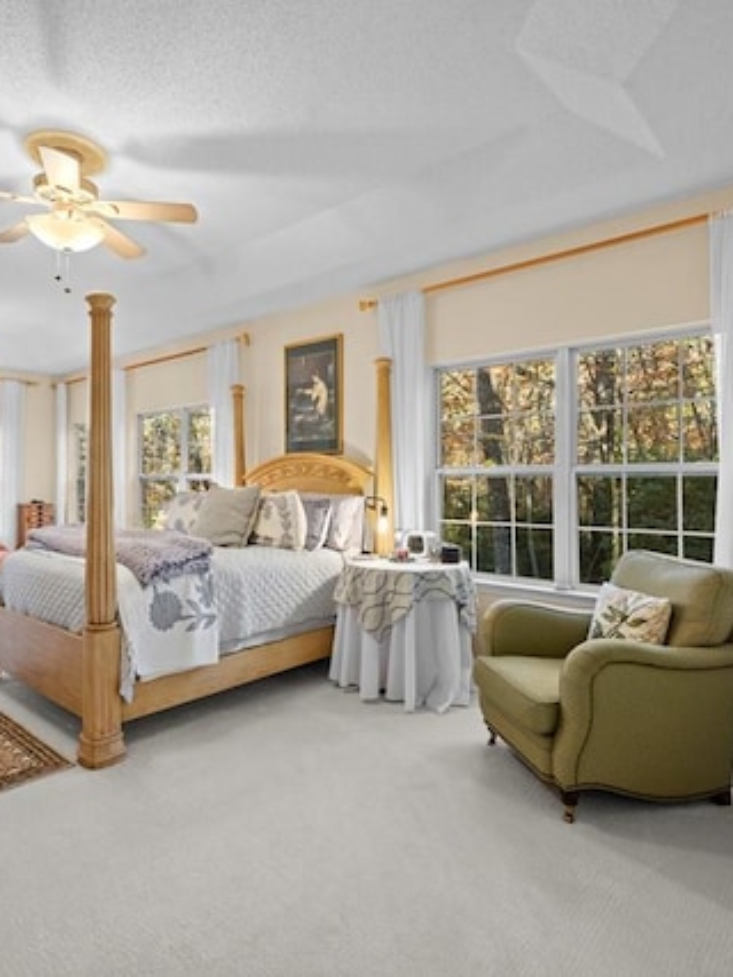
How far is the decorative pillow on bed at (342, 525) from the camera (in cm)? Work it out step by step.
Edge pixels: (352, 496), (344, 552)
Physical size ~ 39.8 cm
Apparent size = sqrt((352 - 344)**2 + (552 - 496)**2) = 57 px
Focal length ~ 600 px
Depth = focal length * physical size / apparent size = 600 * 39.8 / 57 = 418.9 cm
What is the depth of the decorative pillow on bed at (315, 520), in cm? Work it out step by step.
Edge pixels: (311, 497), (314, 550)
Physical size ~ 36.5 cm
Apparent size = sqrt((314 - 311)**2 + (550 - 497)**2) = 53 px
Depth = focal length * physical size / apparent size = 600 * 36.5 / 53 = 413.2 cm
